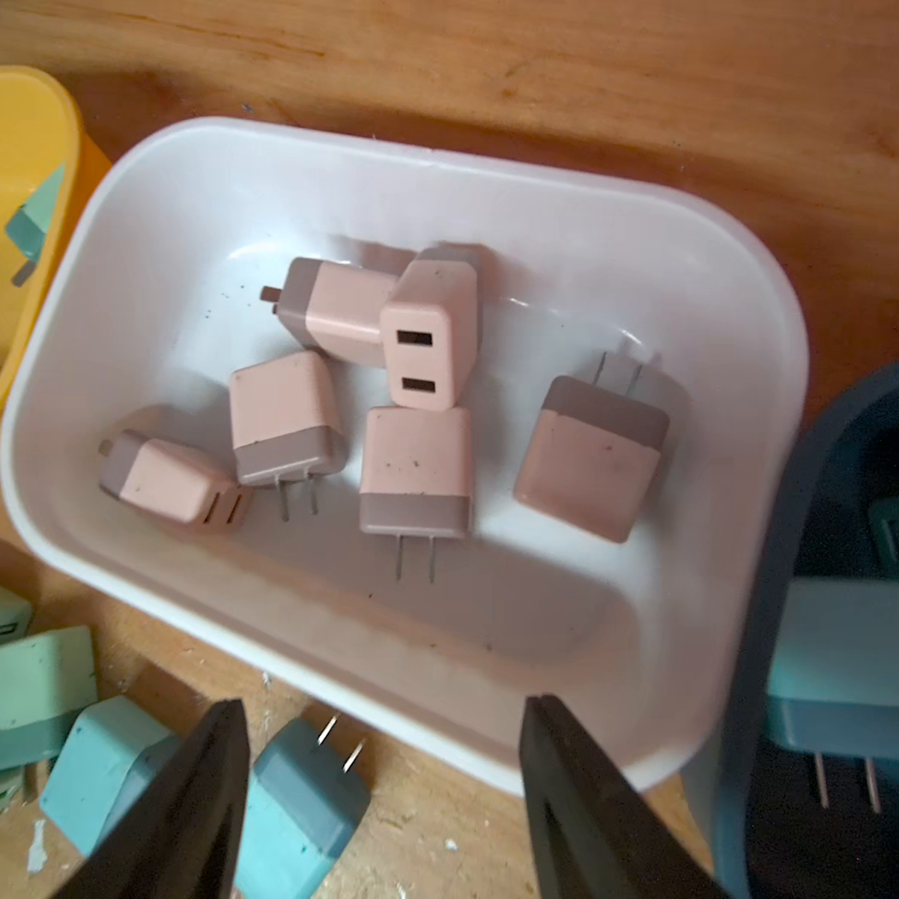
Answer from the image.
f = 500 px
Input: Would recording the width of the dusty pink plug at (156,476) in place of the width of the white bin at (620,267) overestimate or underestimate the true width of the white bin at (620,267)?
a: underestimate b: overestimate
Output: a: underestimate
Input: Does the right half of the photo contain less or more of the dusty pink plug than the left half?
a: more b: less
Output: b: less
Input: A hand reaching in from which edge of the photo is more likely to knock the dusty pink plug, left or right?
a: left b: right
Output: a: left
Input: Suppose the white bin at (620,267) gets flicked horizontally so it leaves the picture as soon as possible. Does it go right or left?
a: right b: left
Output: a: right
